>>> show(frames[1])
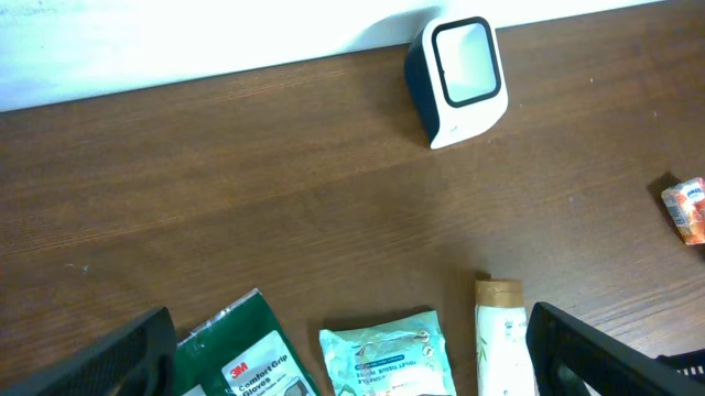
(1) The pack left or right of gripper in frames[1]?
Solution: Left
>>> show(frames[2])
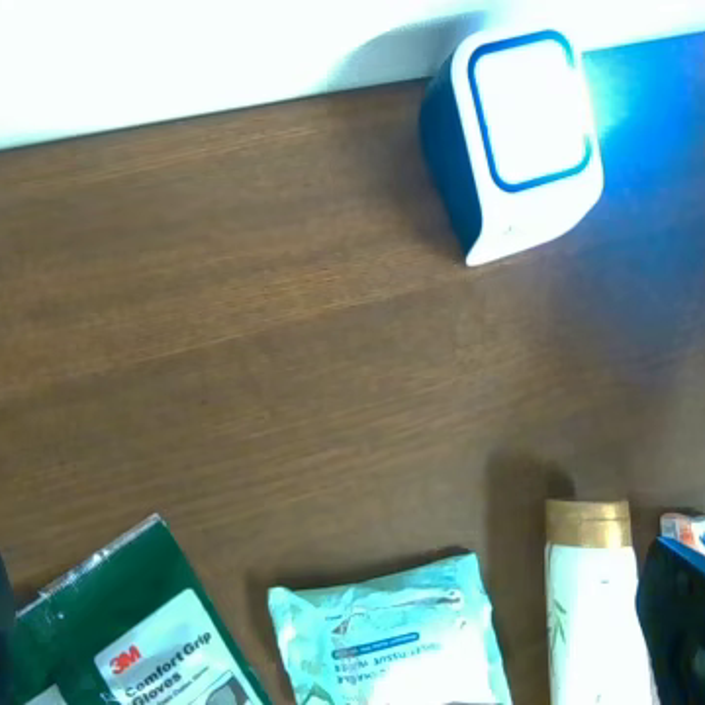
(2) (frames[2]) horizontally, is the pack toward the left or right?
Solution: Left
